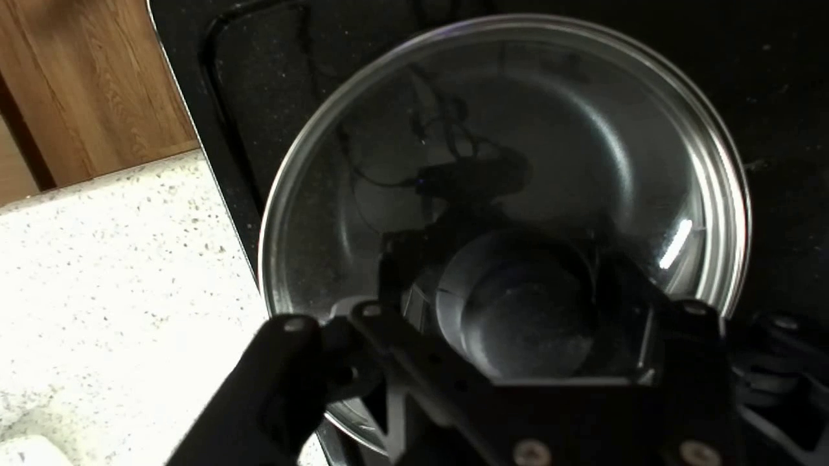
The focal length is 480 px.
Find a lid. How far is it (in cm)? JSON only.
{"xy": [519, 118], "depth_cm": 24.5}
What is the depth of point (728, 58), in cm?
26.2
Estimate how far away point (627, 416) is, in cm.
8.8
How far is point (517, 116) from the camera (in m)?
0.244
